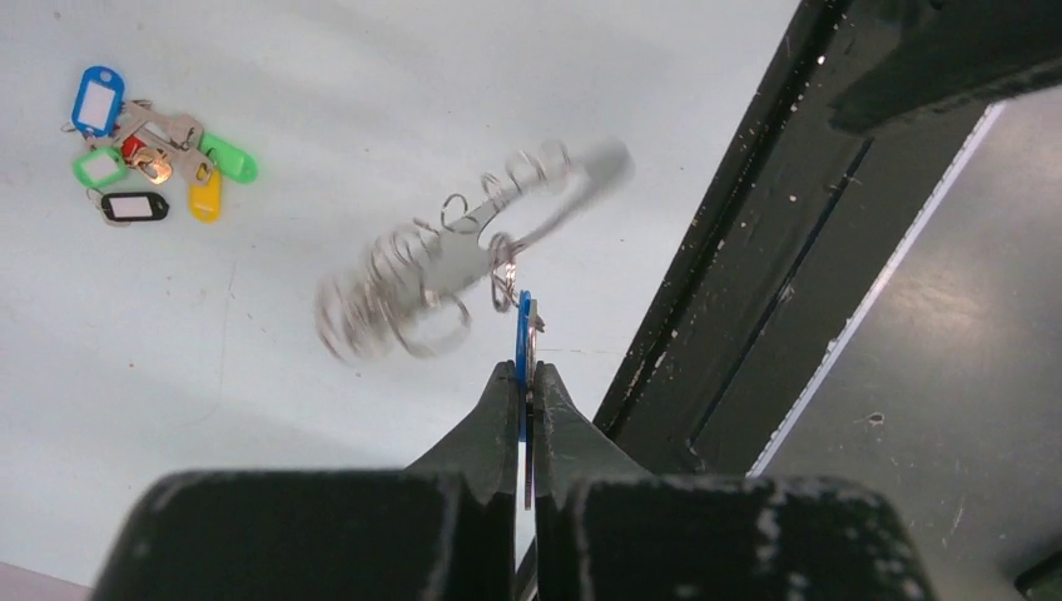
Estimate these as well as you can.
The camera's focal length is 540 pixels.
What size is the blue tag at (x=98, y=105) along its longest edge?
a) 8.8 centimeters
b) 4.6 centimeters
b
how far away is the blue tag at (x=98, y=105) from the camera in this shot
a) 36.6 centimeters
b) 18.2 centimeters
a
